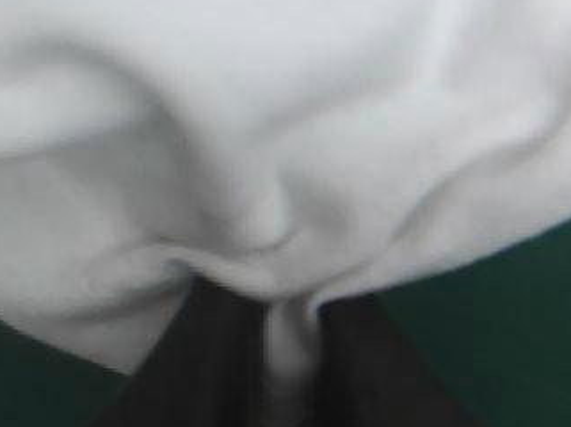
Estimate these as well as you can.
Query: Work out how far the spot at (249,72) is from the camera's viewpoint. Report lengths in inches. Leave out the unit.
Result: 4
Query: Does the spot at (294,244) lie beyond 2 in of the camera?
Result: Yep.
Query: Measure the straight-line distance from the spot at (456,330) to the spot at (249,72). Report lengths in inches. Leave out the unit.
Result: 2
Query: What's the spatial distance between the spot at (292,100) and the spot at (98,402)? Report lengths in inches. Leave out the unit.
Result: 2
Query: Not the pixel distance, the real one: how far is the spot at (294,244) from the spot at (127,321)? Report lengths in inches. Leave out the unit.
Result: 1
